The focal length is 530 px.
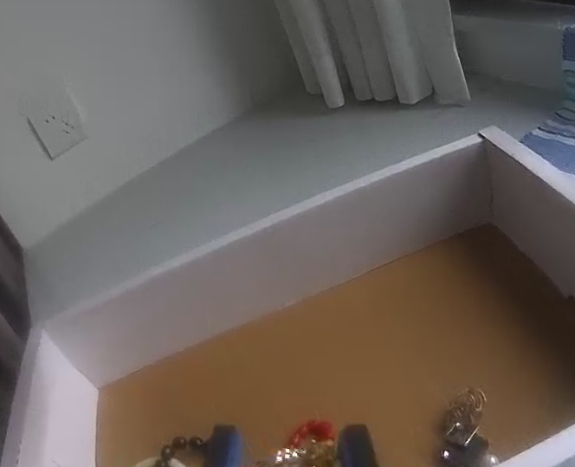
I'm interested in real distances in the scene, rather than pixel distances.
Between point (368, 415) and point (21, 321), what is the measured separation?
0.638 m

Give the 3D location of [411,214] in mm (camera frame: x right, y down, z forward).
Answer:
(116, -19, 494)

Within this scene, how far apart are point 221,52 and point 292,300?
0.620 metres

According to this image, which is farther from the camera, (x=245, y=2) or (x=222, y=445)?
(x=245, y=2)

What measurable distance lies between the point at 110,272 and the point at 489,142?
518 millimetres

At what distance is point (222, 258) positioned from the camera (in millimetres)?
475

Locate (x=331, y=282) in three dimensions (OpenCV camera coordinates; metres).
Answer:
(0.042, 0.046, 0.513)

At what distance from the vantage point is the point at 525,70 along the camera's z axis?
70.8 cm

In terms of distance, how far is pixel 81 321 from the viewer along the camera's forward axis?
475mm

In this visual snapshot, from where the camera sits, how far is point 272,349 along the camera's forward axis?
47.3cm

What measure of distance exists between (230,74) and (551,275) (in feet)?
2.439

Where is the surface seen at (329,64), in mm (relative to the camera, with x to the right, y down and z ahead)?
(68, -282, 857)

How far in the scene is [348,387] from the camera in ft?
1.339

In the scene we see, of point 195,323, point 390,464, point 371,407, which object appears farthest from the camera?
point 195,323

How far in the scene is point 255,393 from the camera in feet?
1.434

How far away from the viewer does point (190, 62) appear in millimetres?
945

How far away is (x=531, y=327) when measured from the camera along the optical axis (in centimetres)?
38.9

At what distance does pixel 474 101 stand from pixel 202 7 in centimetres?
50.9

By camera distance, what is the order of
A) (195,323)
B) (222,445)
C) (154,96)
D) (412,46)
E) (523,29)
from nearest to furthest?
(222,445) → (195,323) → (523,29) → (412,46) → (154,96)

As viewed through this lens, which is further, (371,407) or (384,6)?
(384,6)

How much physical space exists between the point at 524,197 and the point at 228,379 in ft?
0.999

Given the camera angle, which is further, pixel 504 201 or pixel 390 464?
pixel 504 201

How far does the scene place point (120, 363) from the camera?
0.509 meters
